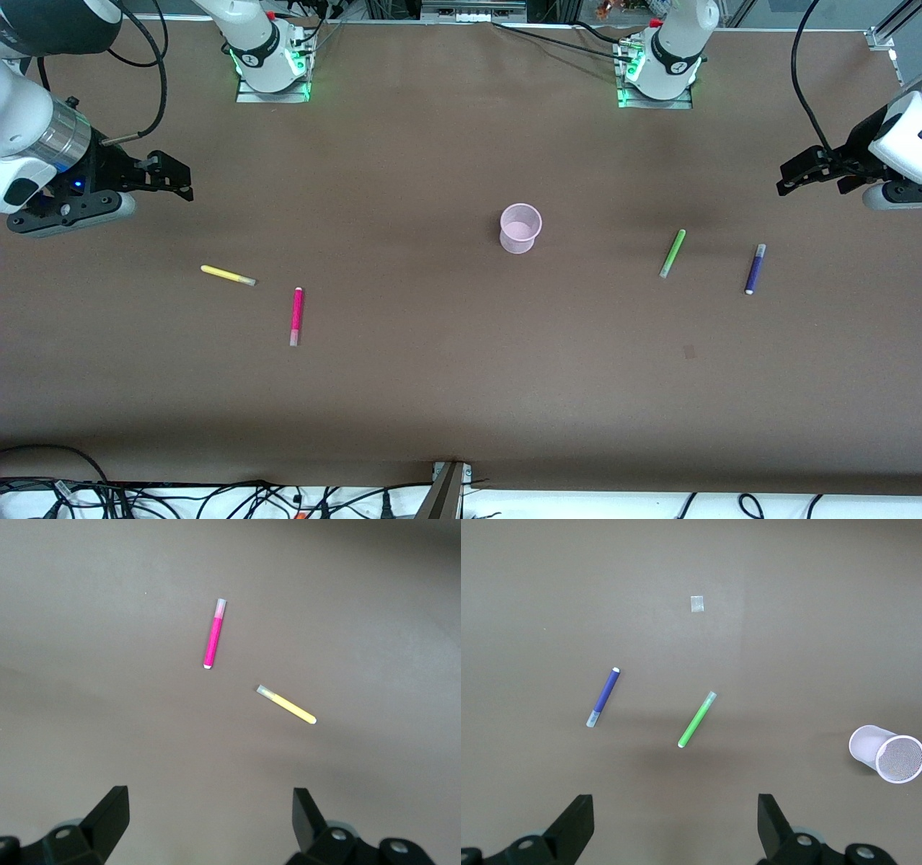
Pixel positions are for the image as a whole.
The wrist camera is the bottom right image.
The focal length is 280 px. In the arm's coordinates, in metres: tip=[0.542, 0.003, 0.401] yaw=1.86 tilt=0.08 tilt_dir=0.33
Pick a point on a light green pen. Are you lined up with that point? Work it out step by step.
Light green pen: at (698, 720)
Going straight down, the gripper lands at: (687, 692)
Error right in the image ≈ 0.019 m
Error up in the image ≈ -0.056 m
Image right, in the arm's axes = (cos(yaw), sin(yaw)) = (cos(1.86), sin(1.86)) = (-0.285, 0.958)
Image up, in the arm's axes = (-sin(yaw), cos(yaw)) = (-0.958, -0.285)
Move = error right × image right + error up × image up = 0.019 × (-0.285, 0.958) + (-0.056) × (-0.958, -0.285) = (0.048, 0.034) m
New position = tip + move = (0.542, 0.003) + (0.048, 0.034) = (0.590, 0.037) m
Length of the move = √(0.048² + 0.034²) = 0.059 m
Lined up (within 0.02 m)? 0.059 ≥ 0.02, so no
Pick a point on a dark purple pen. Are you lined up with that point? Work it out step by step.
Dark purple pen: at (603, 697)
Going straight down, the gripper lands at: (687, 692)
Error right in the image ≈ -0.170 m
Error up in the image ≈ -0.005 m
Image right, in the arm's axes = (cos(yaw), sin(yaw)) = (cos(1.86), sin(1.86)) = (-0.285, 0.958)
Image up, in the arm's axes = (-sin(yaw), cos(yaw)) = (-0.958, -0.285)
Move = error right × image right + error up × image up = -0.170 × (-0.285, 0.958) + (-0.005) × (-0.958, -0.285) = (0.053, -0.161) m
New position = tip + move = (0.542, 0.003) + (0.053, -0.161) = (0.595, -0.158) m
Length of the move = √(0.053² + (-0.161)²) = 0.169 m
Lined up (within 0.02 m)? 0.169 ≥ 0.02, so no
